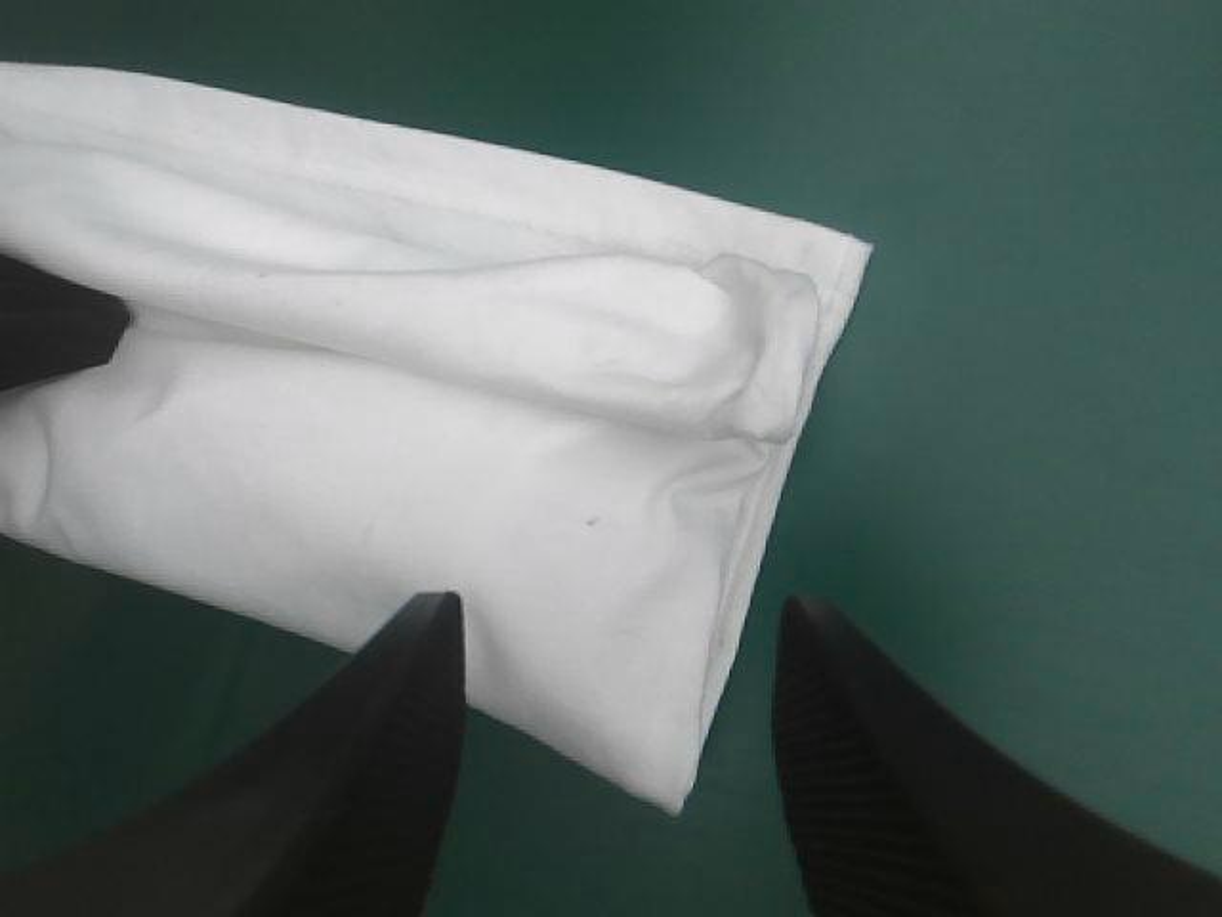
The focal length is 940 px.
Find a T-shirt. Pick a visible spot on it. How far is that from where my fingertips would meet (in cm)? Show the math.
Where the fingertips would meet: at (619, 662), depth ≈ 12.2 cm
T-shirt: at (384, 440), depth ≈ 25.1 cm
Ahead = object depth - fingertip depth = 25.1 - 12.2 = 12.9 cm
Right of the fingertips ≈ -6.1 cm
Down from the fingertips ≈ -2.5 cm
Total distance = sqrt(ahead^2 + right^2 + down^2) = sqrt(12.9^2 + (-6.1)^2 + (-2.5)^2) = 14.5 cm
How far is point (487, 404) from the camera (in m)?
0.247
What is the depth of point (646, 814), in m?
0.253
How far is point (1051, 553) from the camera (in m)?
0.235
